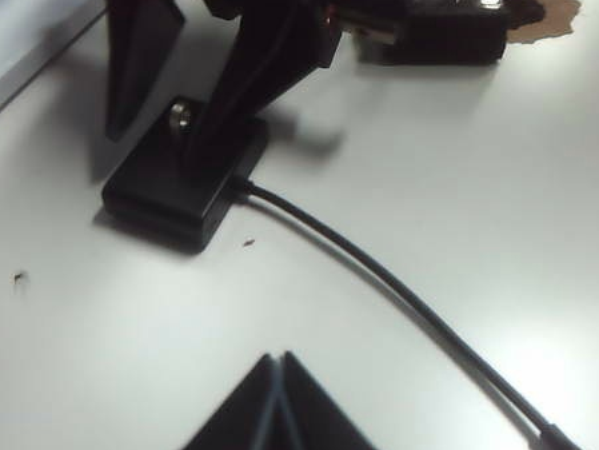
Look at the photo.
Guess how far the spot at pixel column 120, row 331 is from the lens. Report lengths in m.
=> 0.245 m
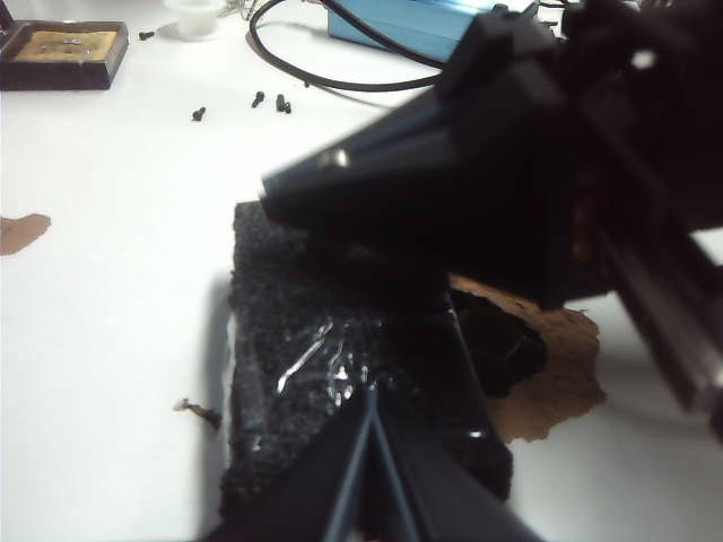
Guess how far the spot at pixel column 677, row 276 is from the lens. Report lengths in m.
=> 0.091 m
